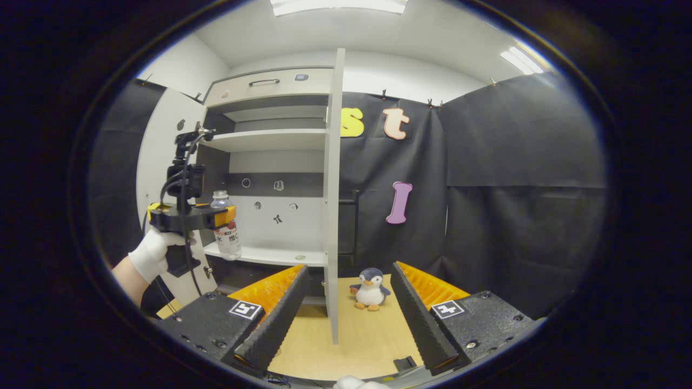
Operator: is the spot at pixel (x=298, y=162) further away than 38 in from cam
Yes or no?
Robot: no
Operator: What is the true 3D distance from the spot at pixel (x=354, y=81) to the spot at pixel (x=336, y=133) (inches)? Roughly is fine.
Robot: The distance from the spot at pixel (x=354, y=81) to the spot at pixel (x=336, y=133) is 44 in.
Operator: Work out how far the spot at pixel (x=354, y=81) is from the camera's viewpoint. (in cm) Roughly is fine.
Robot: Along the camera's viewing axis, the spot at pixel (x=354, y=81) is 98 cm out.
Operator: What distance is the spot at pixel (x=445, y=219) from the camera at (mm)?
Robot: In this image, the depth of the spot at pixel (x=445, y=219) is roughly 1037 mm.
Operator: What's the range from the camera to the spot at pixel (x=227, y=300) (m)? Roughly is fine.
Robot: The camera sees the spot at pixel (x=227, y=300) at a depth of 0.06 m.
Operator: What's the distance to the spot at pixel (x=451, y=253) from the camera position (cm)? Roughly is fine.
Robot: The depth of the spot at pixel (x=451, y=253) is 99 cm.
